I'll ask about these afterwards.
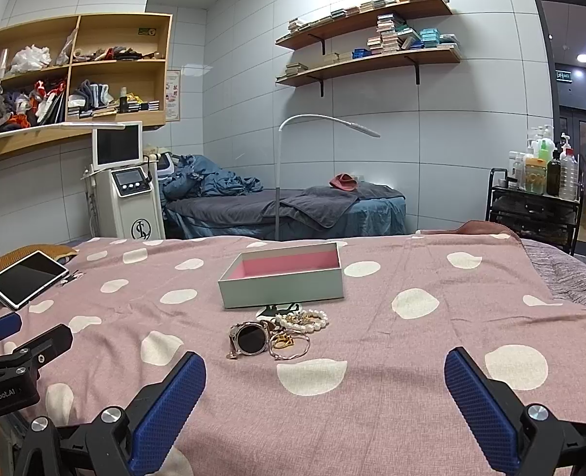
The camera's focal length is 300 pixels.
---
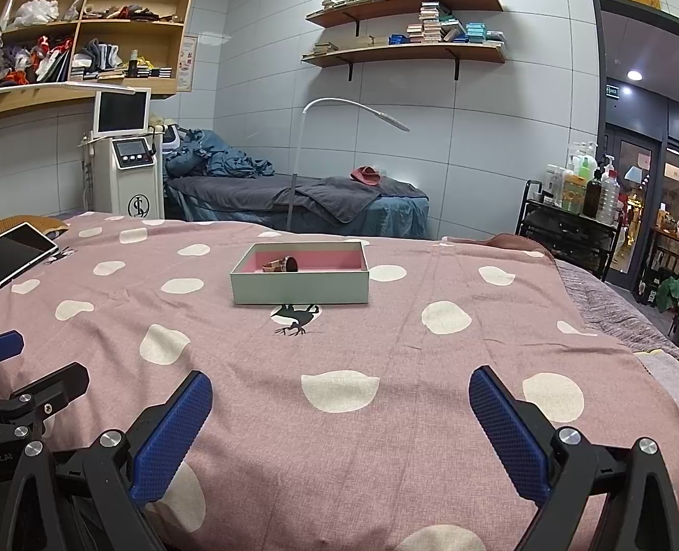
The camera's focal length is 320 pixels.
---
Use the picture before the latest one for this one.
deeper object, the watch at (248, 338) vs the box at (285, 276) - the box
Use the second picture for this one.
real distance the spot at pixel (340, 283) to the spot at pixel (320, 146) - 1.771 m
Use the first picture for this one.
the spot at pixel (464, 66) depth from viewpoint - 1.173 m
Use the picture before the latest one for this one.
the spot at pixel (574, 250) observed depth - 0.646 m
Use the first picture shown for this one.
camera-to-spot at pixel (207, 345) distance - 0.356 m
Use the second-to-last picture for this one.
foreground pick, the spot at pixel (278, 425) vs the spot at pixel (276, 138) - the spot at pixel (278, 425)
